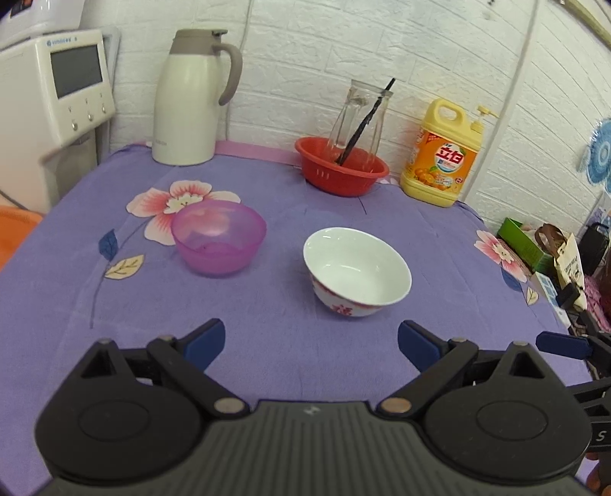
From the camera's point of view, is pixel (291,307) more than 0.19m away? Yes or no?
yes

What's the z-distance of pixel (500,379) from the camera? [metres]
0.061m

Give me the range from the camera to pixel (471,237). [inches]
20.5in

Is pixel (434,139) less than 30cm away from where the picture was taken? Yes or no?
no

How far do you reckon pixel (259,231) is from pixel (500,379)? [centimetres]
26.0cm

